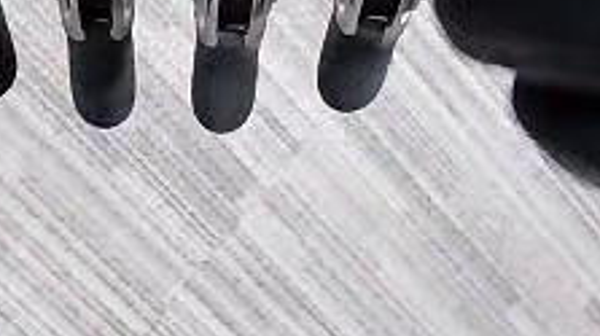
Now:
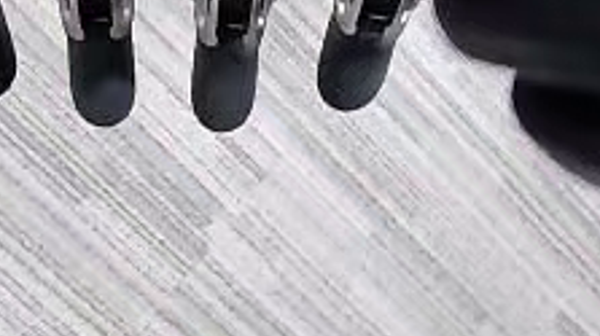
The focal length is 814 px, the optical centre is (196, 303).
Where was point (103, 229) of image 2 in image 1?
[135, 199]
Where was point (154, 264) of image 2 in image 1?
[184, 236]
